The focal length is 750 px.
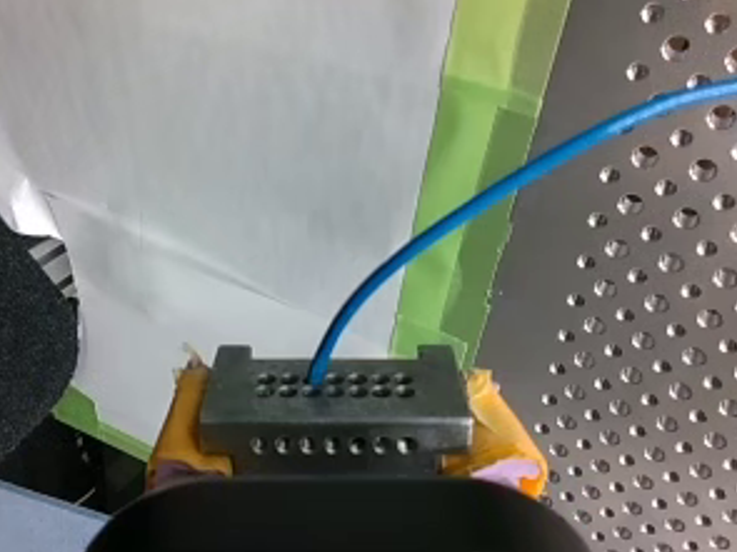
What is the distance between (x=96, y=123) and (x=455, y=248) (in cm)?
23.1

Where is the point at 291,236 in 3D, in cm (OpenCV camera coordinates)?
(-4.1, -2.1, 39.3)

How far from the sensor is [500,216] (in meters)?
0.322

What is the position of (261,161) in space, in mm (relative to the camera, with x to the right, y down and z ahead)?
(-54, -58, 378)

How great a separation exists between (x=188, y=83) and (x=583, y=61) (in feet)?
0.643

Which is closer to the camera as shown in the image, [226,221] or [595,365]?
[595,365]

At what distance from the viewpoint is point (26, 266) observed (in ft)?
1.729

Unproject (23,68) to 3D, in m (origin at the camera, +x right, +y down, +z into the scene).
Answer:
(-0.202, -0.121, 0.433)

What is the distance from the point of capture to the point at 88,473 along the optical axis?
0.984 meters

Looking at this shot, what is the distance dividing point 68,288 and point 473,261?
34.1 cm

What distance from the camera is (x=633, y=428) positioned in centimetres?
35.2

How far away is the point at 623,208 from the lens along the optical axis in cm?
29.7

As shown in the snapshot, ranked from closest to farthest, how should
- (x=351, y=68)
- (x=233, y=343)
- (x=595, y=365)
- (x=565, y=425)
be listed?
(x=351, y=68) → (x=595, y=365) → (x=565, y=425) → (x=233, y=343)

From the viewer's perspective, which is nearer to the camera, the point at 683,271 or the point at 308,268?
the point at 683,271

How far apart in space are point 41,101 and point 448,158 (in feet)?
0.878

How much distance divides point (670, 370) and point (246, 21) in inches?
9.39

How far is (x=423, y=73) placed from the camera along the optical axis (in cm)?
30.5

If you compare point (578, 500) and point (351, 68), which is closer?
point (351, 68)

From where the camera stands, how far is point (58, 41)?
1.329 ft

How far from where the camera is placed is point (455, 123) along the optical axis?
1.012 ft

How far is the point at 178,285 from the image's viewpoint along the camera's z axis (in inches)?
18.60

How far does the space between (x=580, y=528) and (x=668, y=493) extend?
0.190ft

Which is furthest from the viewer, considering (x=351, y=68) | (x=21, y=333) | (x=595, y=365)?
(x=21, y=333)
